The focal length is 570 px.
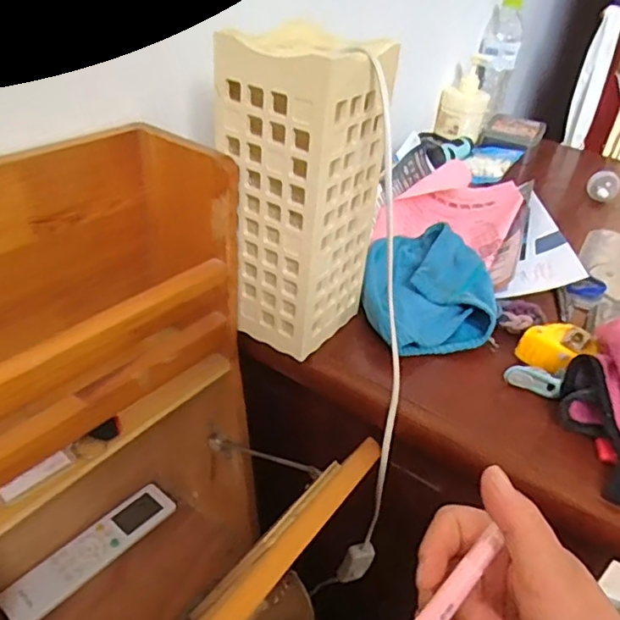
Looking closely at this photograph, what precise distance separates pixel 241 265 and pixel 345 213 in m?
0.101

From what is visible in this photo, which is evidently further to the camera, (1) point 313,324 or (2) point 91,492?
(2) point 91,492

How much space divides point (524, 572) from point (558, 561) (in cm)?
1.6

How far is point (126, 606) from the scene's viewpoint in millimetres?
601

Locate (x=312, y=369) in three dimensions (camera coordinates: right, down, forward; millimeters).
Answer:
(3, 53, 511)

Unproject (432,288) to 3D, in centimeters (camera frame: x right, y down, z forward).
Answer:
(12.3, -2.2, 57.8)

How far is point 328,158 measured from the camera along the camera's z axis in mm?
406

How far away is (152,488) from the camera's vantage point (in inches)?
27.21

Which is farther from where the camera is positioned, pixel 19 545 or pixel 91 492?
pixel 91 492

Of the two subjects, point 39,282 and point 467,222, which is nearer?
point 39,282

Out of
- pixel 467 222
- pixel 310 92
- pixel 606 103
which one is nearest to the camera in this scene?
pixel 310 92

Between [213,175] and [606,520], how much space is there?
38.0cm

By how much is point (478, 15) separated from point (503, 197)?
0.374 metres

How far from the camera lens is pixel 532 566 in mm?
258

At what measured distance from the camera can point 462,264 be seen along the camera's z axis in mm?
593

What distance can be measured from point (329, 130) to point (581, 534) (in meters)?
0.348

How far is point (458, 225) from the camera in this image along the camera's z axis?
74.9 centimetres

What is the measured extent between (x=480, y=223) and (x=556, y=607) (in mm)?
542

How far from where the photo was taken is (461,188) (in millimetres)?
780

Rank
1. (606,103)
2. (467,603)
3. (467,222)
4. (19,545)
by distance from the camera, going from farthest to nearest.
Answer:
(606,103), (467,222), (19,545), (467,603)

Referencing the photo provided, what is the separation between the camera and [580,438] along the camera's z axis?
1.497 feet

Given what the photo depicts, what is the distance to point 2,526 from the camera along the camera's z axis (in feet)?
1.268

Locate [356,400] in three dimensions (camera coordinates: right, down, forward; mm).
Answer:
(40, 77, 492)
